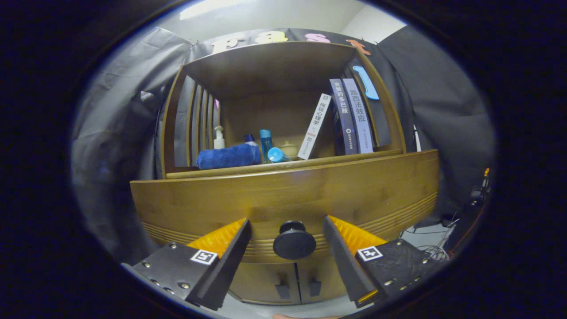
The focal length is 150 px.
need distance the rolled blue towel at pixel x=228, y=156 to point x=322, y=64
(in inches)

18.9

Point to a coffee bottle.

Not in view

What's the range from the camera to point x=335, y=189? (in inches)

6.1

Give a pixel on a blue bottle, and its distance along the optical axis in inches.

x=266, y=144, 20.6 in

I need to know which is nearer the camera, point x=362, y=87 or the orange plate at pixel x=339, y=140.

Can't see any orange plate

